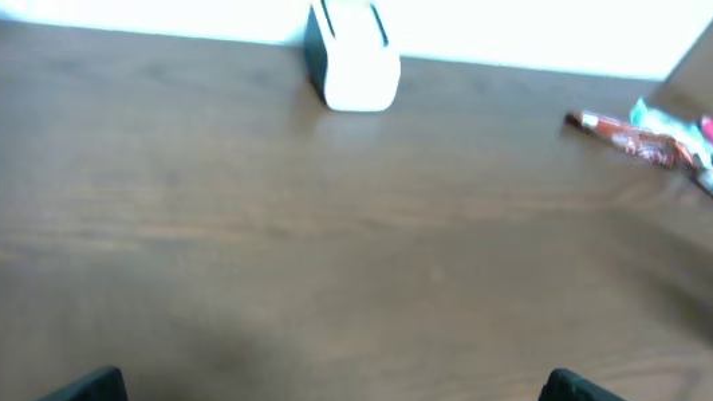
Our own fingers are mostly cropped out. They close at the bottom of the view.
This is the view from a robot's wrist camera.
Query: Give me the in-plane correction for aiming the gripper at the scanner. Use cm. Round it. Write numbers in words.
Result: three centimetres right, then four centimetres up
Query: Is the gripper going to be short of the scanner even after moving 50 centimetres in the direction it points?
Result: no
